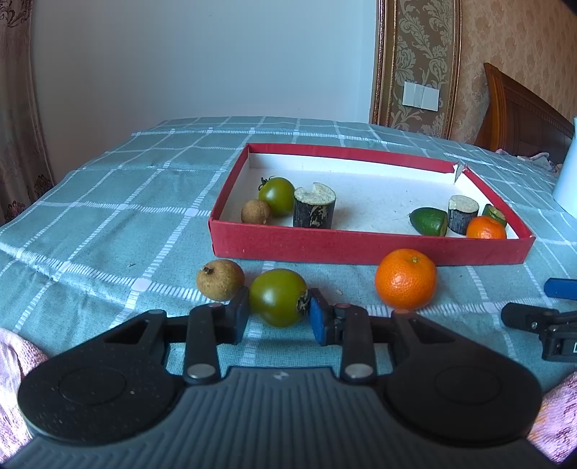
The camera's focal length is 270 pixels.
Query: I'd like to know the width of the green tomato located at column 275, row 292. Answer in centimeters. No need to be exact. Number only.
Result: 3
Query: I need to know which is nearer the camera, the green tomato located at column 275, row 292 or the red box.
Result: green tomato
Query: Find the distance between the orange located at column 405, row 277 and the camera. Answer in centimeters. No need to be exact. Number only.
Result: 15
